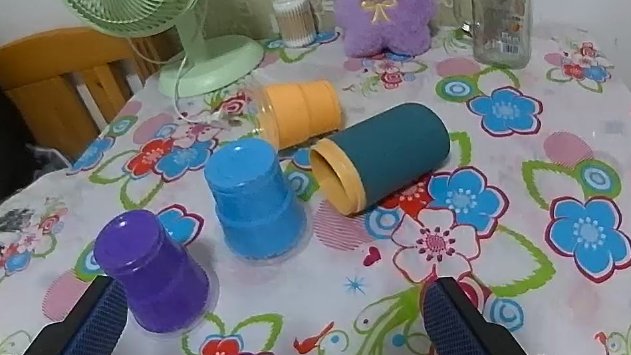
Going to the purple cup seen at [155, 274] after the blue cup seen at [255, 205], would the gripper head left or right?
(a) left
(b) right
Answer: (a)
Someone says the orange cup seen at [301, 113] is nearer to the camera than the purple cup seen at [155, 274]. Are they right?
(a) yes
(b) no
Answer: (b)
Would the purple cup seen at [155, 274] need a longer hook than the orange cup seen at [301, 113] to pull it in to the camera?
(a) yes
(b) no
Answer: (b)
Suppose the purple cup seen at [155, 274] and the orange cup seen at [301, 113] swapped positions. From the camera's view, which side of the orange cup seen at [301, 113] would the purple cup seen at [155, 274] sit on, left or right?
(a) left
(b) right
Answer: (b)
